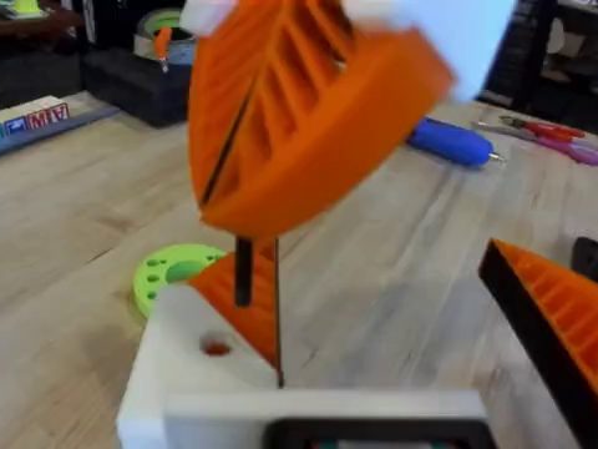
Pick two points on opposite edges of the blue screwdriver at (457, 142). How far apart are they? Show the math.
Actual span ≈ 4.4 cm
Edge pixels: (452, 160), (462, 129)
Apparent span = √((462 − 452)² + (160 − 129)²) = 33 px
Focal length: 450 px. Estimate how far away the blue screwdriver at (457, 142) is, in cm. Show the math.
Distance from the camera = focal length × actual span ÷ apparent span = 450 × 4.4 ÷ 33 = 60.0 cm
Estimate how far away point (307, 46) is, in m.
0.097
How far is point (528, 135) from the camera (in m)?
0.756
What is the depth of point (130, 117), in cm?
65.7
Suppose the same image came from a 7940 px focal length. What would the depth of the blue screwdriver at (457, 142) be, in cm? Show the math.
Distance from the camera = focal length × actual span ÷ apparent span = 7940 × 4.4 ÷ 33 = 1058.7 cm
